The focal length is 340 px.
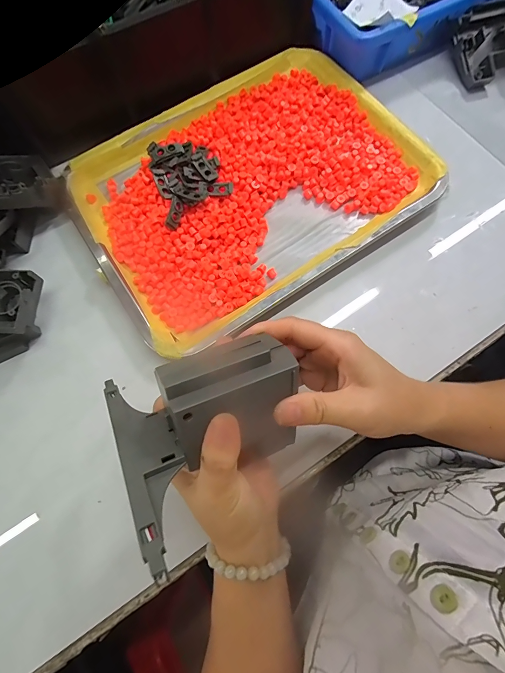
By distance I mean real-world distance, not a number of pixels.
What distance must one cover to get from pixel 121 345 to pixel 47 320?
8.2 centimetres

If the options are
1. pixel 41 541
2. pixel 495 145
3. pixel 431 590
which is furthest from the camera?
pixel 495 145

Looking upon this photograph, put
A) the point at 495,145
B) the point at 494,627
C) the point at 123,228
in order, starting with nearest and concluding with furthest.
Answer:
the point at 494,627 < the point at 123,228 < the point at 495,145

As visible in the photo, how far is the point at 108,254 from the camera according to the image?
1.096 feet

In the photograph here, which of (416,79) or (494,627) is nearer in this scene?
(494,627)

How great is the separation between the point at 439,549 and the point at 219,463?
0.466 ft

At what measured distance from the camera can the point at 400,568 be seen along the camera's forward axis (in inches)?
8.01

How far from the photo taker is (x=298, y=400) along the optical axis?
0.197m

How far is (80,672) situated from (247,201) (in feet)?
1.787

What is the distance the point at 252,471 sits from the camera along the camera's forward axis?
241 mm

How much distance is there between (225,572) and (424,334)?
25.8 cm

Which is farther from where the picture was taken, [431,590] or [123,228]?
[123,228]

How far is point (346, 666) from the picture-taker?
0.589ft

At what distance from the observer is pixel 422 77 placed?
1.357 ft

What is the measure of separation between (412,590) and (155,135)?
46.0 cm

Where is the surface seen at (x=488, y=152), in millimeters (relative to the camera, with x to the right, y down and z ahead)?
(267, -209, 383)

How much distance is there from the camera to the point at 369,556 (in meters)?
0.222

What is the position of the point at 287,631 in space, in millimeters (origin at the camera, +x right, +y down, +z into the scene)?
(25, 212, 243)

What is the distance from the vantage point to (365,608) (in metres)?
0.198

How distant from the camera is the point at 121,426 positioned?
0.202 metres

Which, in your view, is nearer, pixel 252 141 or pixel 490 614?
pixel 490 614

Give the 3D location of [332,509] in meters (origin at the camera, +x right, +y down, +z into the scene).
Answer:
(0.071, 0.154, 0.301)

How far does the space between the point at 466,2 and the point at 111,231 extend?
0.480 metres
